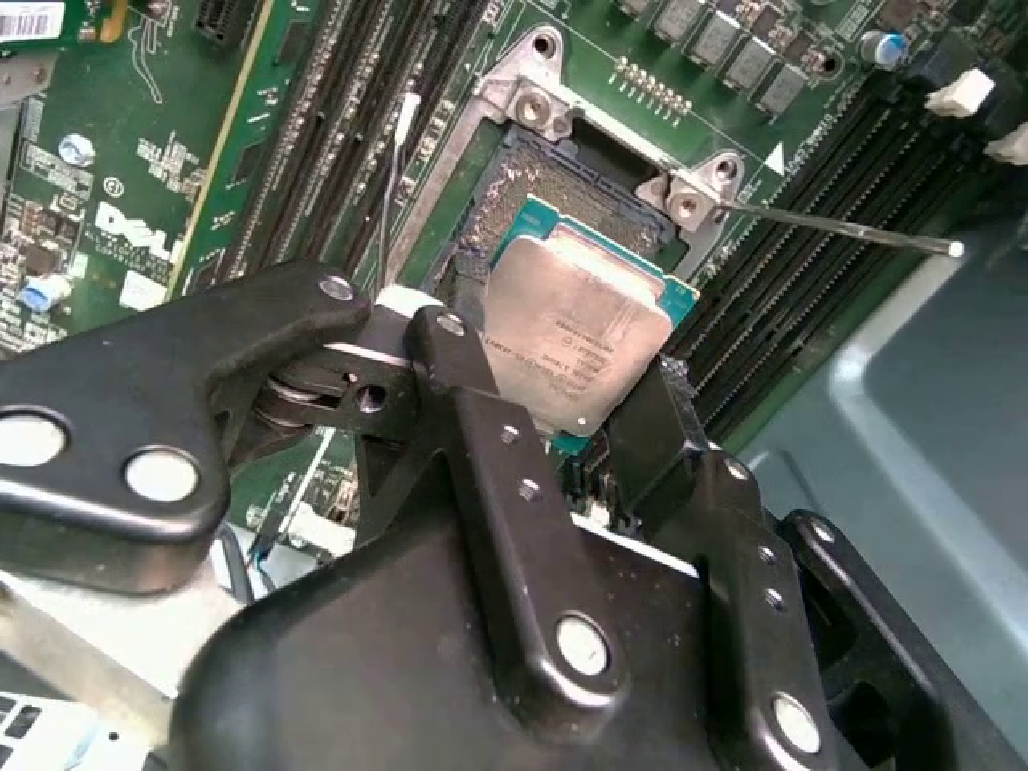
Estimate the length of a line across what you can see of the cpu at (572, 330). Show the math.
True size: about 4.2 cm
Edge pixels: (487, 275), (641, 375)
Size in pixels = sqrt((641 - 487)^2 + (375 - 275)^2) = 184 px
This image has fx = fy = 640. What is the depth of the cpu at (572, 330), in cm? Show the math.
Distance = focal length * true size / size in pixels = 640 * 4.2 / 184 = 14.6 cm
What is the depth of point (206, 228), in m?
0.149
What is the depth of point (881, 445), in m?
0.164
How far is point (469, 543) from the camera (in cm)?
7.2
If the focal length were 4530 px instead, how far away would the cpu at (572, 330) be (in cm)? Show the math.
Distance = focal length * true size / size in pixels = 4530 * 4.2 / 184 = 103.4 cm
